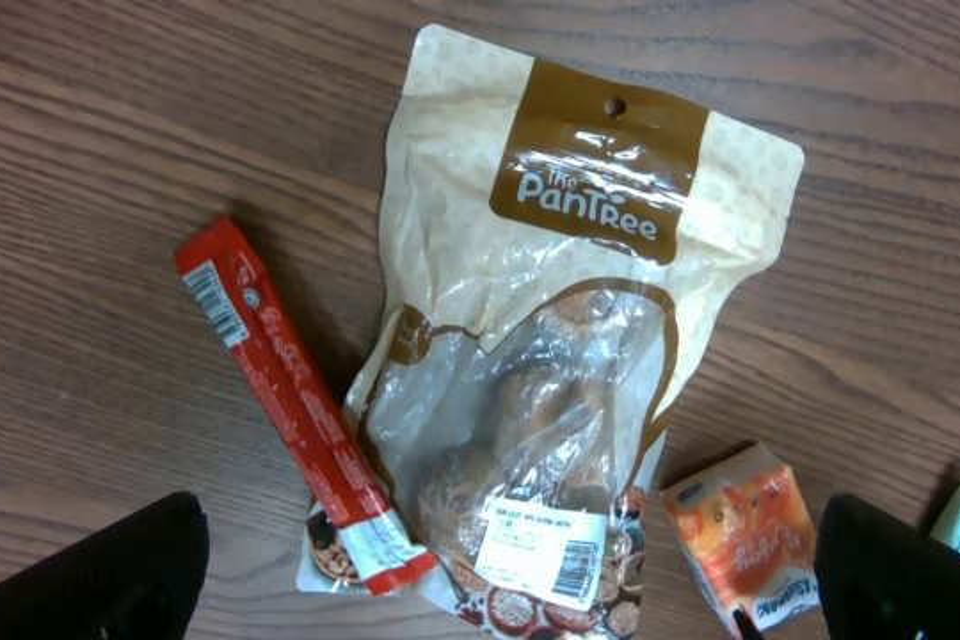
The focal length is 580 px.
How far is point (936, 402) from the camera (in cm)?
26.6
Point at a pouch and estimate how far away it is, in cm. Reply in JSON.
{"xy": [550, 356], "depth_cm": 21.5}
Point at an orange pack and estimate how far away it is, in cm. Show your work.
Location: (744, 552)
Opposite edges: (691, 567), (808, 514)
Apparent size = sqrt((808 - 691)^2 + (567 - 514)^2) = 128 px
Physical size ≈ 5.4 cm
Distance = focal length * physical size / apparent size = 580 * 5.4 / 128 = 24.5 cm
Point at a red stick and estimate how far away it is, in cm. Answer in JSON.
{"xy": [301, 427], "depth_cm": 21.9}
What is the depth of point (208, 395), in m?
0.235
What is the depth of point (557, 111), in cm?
20.9
